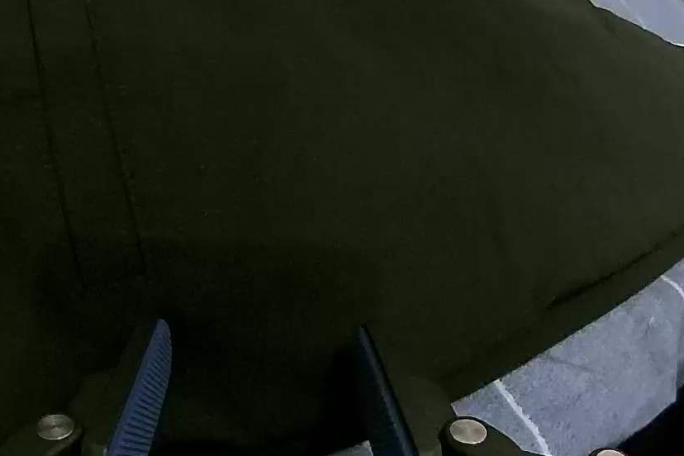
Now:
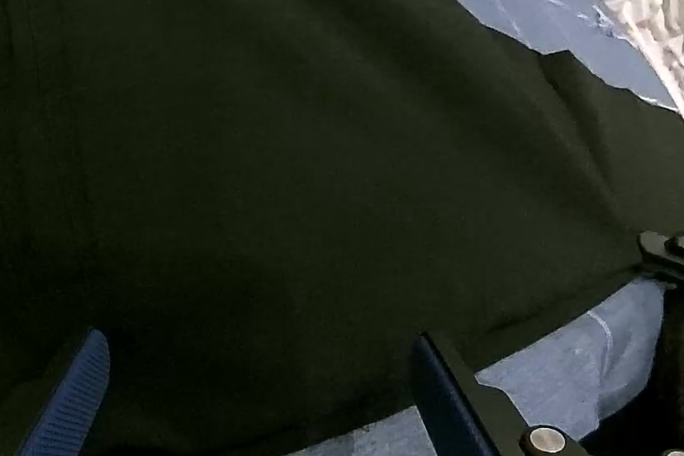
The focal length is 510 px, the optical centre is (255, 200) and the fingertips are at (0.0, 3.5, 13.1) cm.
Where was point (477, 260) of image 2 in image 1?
[541, 230]
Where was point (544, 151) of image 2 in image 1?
[602, 112]
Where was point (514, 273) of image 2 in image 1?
[578, 239]
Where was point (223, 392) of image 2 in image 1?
[280, 385]
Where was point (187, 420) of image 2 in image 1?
[247, 412]
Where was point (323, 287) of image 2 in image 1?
[382, 268]
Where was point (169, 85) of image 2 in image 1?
[205, 77]
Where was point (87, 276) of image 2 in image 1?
[147, 268]
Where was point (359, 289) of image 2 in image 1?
[420, 267]
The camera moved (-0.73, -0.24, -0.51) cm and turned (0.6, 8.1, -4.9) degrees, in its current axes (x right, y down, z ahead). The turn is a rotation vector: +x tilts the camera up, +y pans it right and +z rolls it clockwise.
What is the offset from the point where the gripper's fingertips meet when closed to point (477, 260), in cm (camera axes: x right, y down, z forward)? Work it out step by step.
In image 1: (541, 230)
Lens distortion: too large to triangulate
Depth by eye ≈ 18.6 cm
Right of the camera ≈ 8.7 cm
Down from the camera ≈ 2.4 cm
Offset = (right, down, depth) − fingertips = (8.7, 2.4, 18.6) − (0.0, 3.5, 13.1) = (8.7, -1.1, 5.5) cm
If I closed now, would that point be between the fingertips? no
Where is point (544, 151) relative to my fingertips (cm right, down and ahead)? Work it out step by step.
In image 1: (602, 112)
Lens distortion: too large to triangulate
Depth by eye ≈ 25.0 cm
Right of the camera ≈ 16.1 cm
Down from the camera ≈ -2.7 cm
Offset = (right, down, depth) − fingertips = (16.1, -2.7, 25.0) − (0.0, 3.5, 13.1) = (16.1, -6.2, 11.9) cm
If I closed now, would that point be between the fingertips? no
